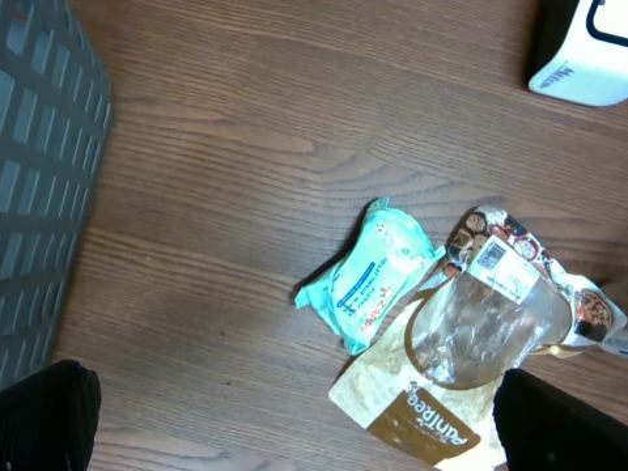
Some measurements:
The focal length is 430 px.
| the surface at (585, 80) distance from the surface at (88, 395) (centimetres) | 44 |
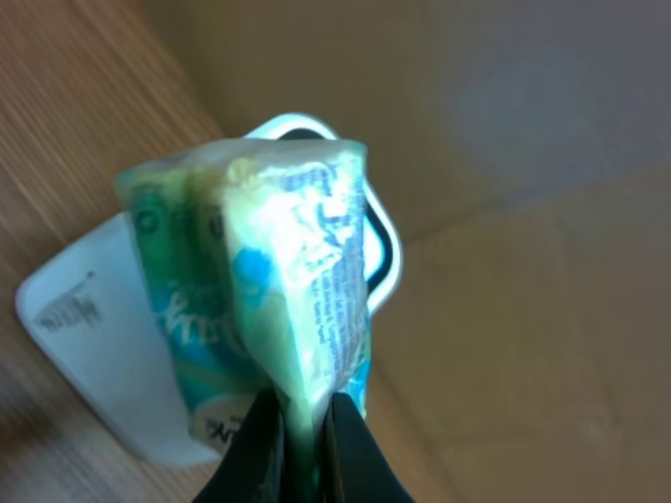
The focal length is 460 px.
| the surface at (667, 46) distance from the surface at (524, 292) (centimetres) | 13 |
